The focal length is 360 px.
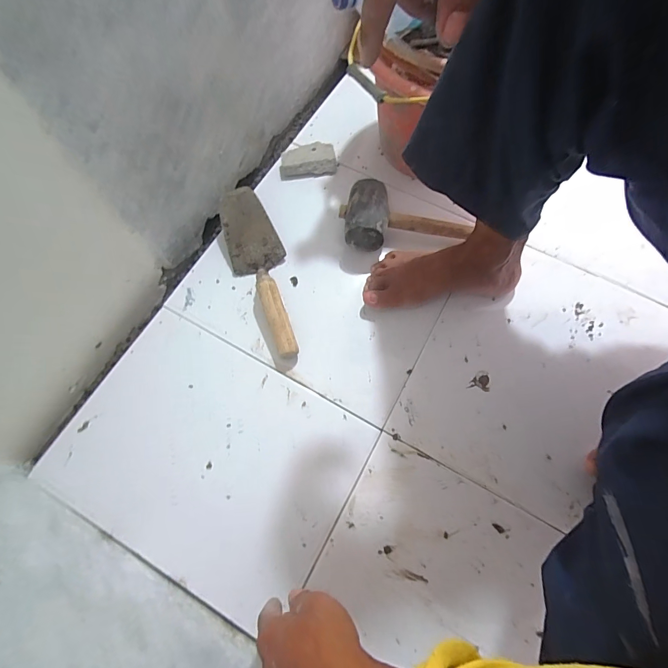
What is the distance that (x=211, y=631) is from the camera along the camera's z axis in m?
0.409

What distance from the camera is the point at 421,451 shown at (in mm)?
511

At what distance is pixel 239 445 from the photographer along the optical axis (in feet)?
1.681

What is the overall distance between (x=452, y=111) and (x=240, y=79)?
1.223 feet

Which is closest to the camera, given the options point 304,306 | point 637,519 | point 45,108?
point 637,519

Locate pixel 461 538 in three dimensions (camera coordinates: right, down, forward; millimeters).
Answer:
(168, 271, 474)

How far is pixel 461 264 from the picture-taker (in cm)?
52.2

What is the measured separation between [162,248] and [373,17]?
475mm

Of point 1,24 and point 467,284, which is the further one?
point 467,284

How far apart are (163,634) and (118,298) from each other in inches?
17.14

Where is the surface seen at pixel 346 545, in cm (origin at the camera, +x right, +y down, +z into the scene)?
(1.6, 27.8, 47.0)

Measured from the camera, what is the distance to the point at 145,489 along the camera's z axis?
49.1cm

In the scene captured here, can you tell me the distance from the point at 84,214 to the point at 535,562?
2.384ft

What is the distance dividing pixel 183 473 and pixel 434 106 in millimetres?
547

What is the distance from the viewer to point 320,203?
2.175 ft

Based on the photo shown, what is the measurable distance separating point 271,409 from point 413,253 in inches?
13.22

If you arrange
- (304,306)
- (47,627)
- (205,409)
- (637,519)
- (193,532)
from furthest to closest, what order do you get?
1. (304,306)
2. (205,409)
3. (193,532)
4. (47,627)
5. (637,519)

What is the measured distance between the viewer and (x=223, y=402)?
534mm

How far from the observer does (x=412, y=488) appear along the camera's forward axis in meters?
0.495

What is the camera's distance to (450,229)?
0.599m

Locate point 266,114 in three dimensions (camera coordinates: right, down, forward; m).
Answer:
(-0.125, -0.404, 0.659)

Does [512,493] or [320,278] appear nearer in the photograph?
[512,493]

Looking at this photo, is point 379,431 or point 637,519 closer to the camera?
point 637,519
